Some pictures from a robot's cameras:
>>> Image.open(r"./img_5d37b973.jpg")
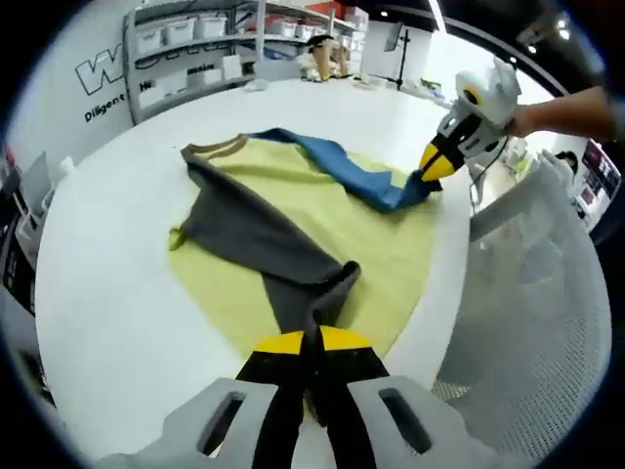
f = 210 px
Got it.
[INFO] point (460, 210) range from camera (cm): 29.5
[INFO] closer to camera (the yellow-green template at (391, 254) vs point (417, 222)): yellow-green template at (391, 254)
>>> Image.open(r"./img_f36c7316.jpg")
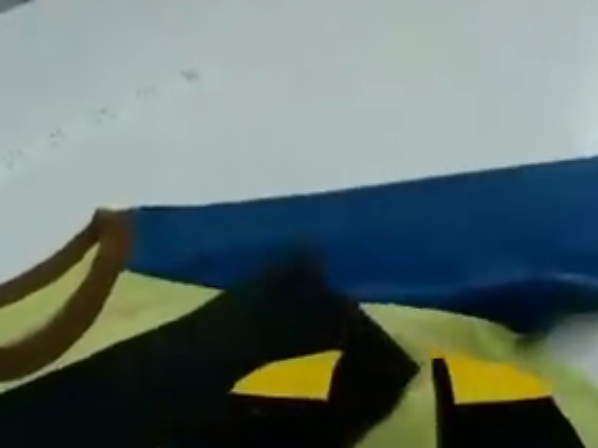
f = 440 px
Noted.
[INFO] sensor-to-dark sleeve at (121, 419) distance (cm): 15.9
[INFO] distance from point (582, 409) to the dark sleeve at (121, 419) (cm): 18.6
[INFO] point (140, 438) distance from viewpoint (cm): 15.3
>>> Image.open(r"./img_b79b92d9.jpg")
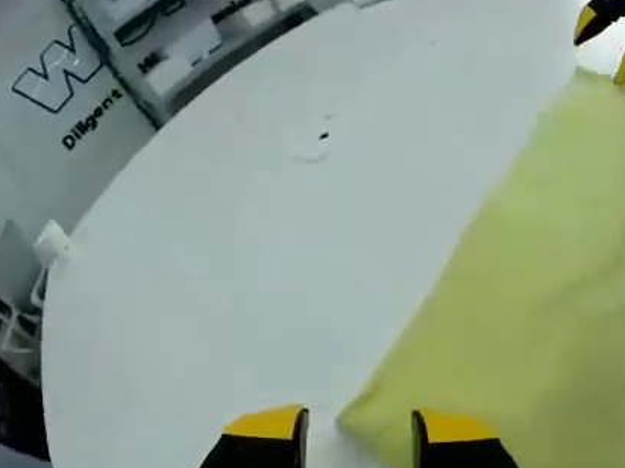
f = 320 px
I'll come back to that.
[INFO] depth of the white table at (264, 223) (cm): 25.4
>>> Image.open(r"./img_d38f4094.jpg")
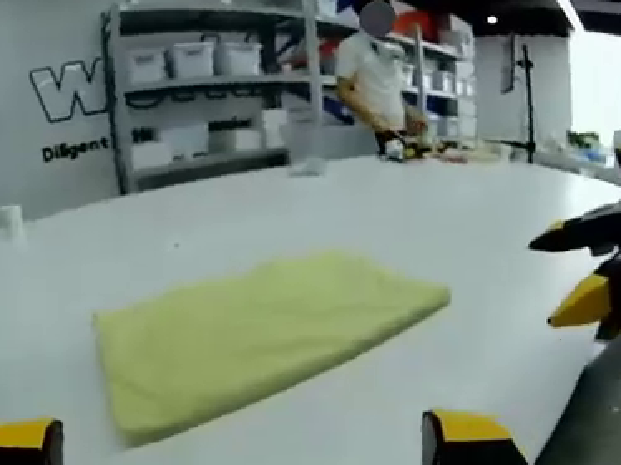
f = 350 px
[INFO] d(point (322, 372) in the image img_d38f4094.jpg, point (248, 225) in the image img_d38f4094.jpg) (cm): 42.9
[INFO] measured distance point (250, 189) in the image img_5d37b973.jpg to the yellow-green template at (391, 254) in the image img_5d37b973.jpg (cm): 19.6
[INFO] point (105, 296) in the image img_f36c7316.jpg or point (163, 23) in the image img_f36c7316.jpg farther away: point (163, 23) in the image img_f36c7316.jpg
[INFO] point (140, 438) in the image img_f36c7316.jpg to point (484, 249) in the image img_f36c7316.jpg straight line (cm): 18.4
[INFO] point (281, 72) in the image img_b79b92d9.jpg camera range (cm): 52.1
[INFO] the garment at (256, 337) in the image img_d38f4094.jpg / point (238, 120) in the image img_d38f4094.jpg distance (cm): 292.2
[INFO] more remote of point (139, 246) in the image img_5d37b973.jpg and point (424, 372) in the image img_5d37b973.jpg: point (139, 246) in the image img_5d37b973.jpg
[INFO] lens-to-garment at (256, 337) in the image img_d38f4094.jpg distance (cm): 32.2
